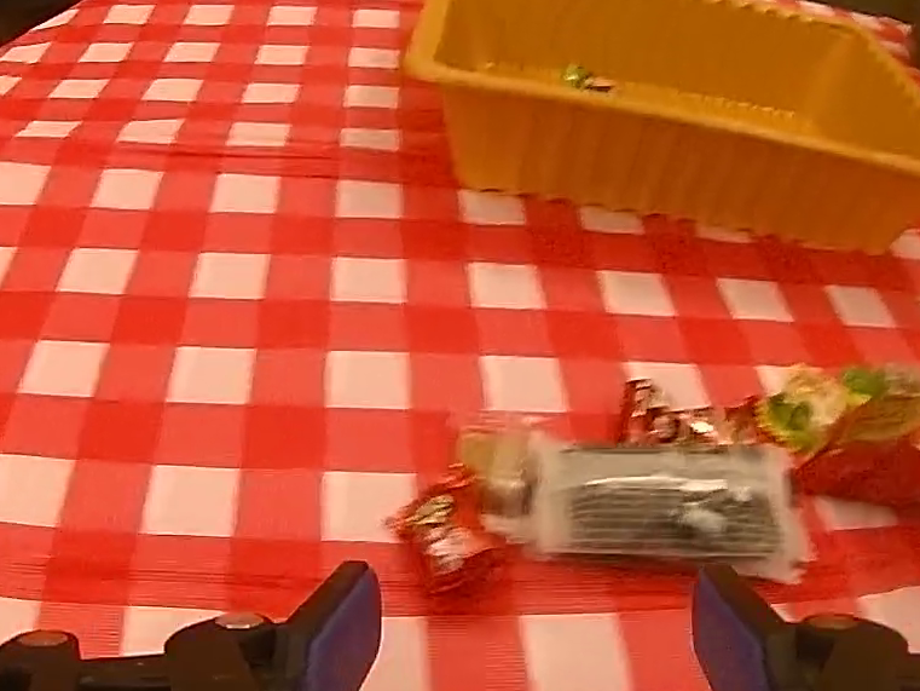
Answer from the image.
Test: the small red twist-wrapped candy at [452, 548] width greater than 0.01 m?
Yep.
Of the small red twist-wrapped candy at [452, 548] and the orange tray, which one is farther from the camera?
The orange tray.
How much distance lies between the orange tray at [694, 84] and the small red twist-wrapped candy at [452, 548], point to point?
0.391 m.
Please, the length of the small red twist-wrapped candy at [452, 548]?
0.032 m.
